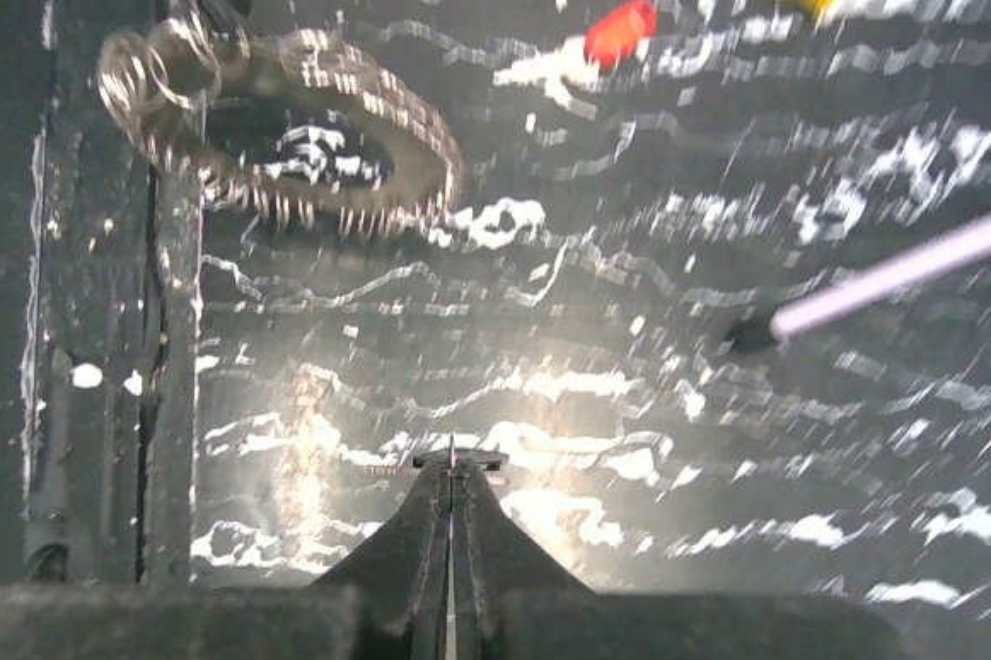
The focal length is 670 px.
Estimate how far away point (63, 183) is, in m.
0.399
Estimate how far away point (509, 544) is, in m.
0.096
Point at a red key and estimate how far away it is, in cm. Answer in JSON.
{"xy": [616, 36], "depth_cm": 39.8}
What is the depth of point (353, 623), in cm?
3.8
